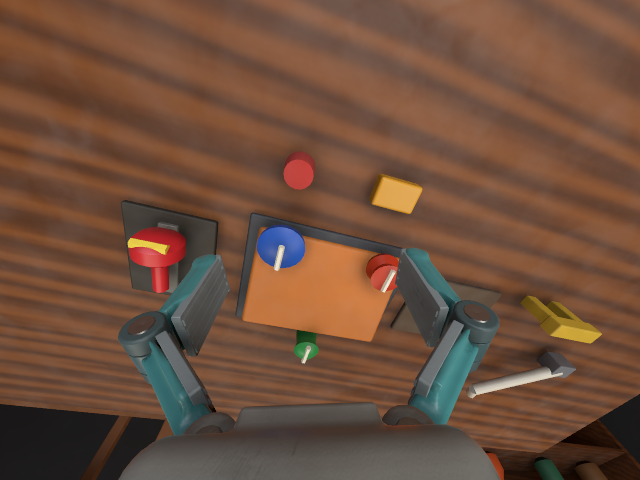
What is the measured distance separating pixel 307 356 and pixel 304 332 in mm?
29

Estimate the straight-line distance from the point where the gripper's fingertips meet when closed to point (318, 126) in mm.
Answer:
146

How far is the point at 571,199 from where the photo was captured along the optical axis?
262 millimetres

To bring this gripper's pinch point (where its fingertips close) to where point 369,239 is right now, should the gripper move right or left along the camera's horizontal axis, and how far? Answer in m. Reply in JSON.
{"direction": "right", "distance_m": 0.062}

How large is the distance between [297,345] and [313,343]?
0.066 feet

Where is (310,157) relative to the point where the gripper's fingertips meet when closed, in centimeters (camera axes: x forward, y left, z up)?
(8.7, 0.4, 9.3)

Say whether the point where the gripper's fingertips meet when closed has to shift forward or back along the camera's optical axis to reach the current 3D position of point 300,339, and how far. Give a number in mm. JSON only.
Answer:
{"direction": "forward", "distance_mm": 172}

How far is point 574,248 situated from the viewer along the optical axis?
0.967ft

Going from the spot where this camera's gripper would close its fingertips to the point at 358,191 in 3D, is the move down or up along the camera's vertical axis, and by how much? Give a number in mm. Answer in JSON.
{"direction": "up", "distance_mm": 67}

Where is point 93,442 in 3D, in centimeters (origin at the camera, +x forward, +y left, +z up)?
(156.0, 147.9, -132.3)

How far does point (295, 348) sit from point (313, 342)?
2.4 centimetres

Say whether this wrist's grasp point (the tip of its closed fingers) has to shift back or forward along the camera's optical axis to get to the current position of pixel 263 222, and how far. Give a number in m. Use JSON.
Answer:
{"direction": "forward", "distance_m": 0.123}

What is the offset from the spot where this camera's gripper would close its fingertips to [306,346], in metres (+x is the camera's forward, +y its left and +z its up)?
(0.161, 0.012, -0.116)

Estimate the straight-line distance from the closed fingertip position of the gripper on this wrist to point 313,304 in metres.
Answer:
0.173

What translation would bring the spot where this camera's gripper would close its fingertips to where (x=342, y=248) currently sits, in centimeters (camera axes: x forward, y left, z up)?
(13.8, -3.0, 0.6)

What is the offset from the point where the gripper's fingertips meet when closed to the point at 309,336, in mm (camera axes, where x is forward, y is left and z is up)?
(174, 9, -109)

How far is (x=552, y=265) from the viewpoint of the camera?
307 mm

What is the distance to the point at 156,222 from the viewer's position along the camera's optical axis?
0.253 m

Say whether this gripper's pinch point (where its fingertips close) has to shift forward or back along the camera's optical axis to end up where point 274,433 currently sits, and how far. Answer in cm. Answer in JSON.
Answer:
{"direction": "back", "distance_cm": 8.7}

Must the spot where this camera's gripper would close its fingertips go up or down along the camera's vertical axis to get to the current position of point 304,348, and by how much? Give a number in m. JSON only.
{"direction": "down", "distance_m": 0.118}
